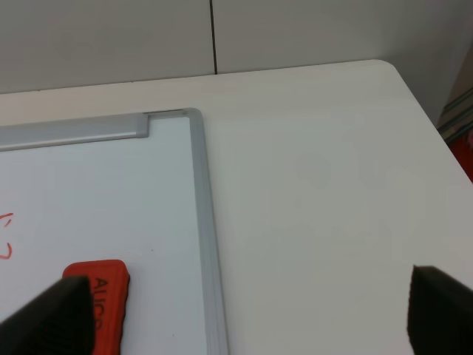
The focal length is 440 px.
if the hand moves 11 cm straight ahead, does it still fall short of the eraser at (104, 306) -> yes
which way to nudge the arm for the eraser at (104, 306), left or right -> left
